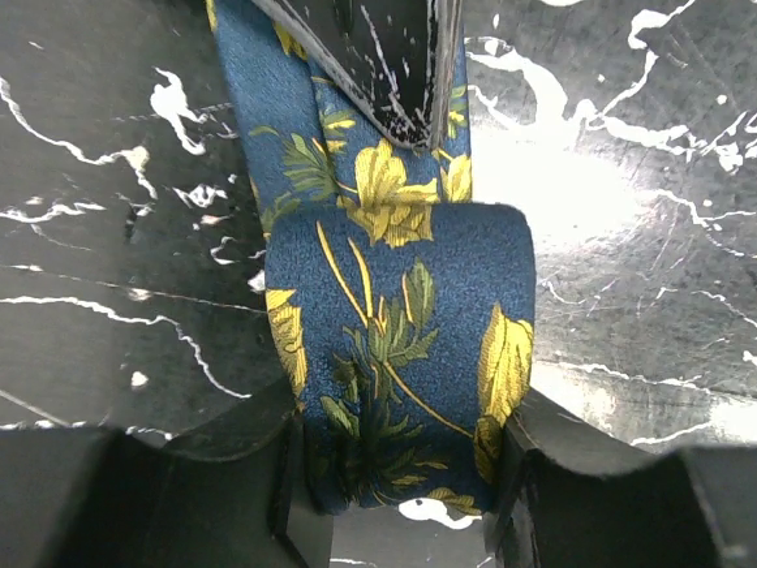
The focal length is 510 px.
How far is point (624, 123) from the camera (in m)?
0.15
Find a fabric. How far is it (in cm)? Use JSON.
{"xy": [400, 282], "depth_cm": 9.1}
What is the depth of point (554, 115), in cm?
15.2
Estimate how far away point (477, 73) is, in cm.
14.8
